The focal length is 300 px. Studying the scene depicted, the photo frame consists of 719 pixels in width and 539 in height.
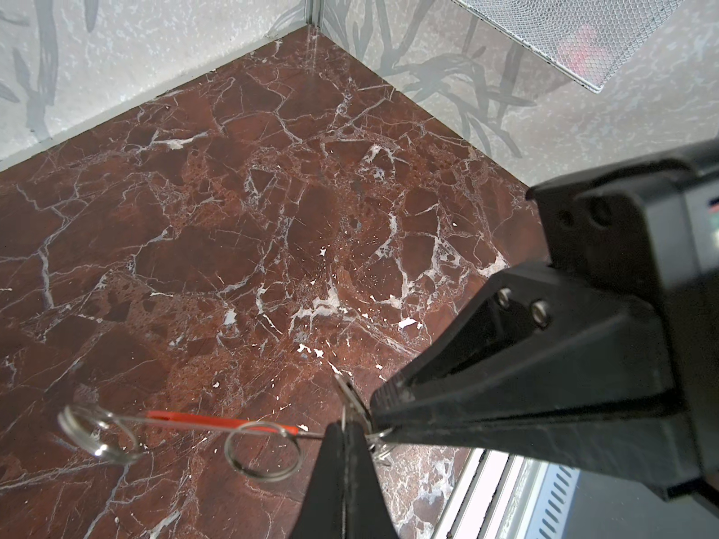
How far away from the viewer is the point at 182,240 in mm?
413

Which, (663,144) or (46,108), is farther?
(663,144)

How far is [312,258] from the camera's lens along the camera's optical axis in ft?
1.471

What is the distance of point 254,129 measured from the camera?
526 millimetres

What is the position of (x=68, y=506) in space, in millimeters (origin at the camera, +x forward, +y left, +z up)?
(279, 281, -214)

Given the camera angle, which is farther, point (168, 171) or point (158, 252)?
point (168, 171)

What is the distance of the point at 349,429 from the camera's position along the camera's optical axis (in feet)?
0.287

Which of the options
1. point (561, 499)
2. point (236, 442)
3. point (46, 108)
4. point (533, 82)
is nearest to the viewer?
point (236, 442)

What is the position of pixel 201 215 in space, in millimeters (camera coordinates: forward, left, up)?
(435, 234, 74)

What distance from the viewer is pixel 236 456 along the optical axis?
328mm

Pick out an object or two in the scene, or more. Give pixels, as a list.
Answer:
- keyring (219, 420)

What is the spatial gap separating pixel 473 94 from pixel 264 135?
0.442 metres

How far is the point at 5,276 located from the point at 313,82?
562 millimetres

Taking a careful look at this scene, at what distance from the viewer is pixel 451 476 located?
37.3 centimetres

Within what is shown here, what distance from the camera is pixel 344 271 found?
0.453 meters

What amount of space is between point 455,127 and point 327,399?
59.0cm

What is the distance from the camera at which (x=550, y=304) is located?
0.095 m

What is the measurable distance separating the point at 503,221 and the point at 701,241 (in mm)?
537
